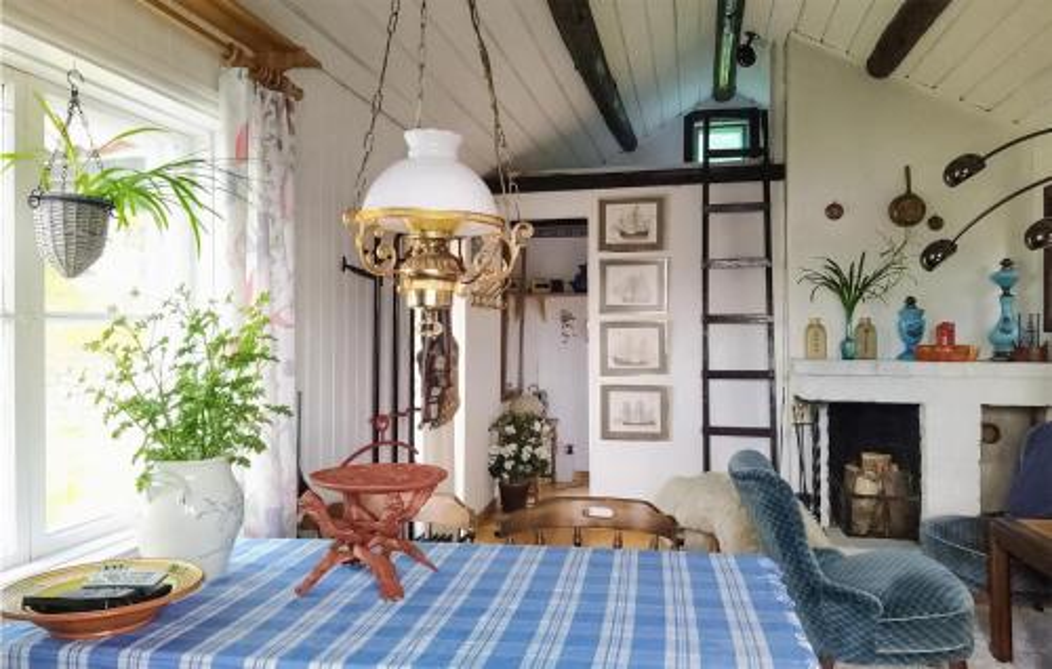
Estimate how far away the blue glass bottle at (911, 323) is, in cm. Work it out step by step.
Opposite edges: (911, 295), (911, 360)
Physical span ≈ 36.6 cm
Span in pixels = 360 - 295 = 65 px
Focal length ≈ 710 px
Depth = focal length × physical span / span in pixels = 710 × 36.6 / 65 = 399.8 cm
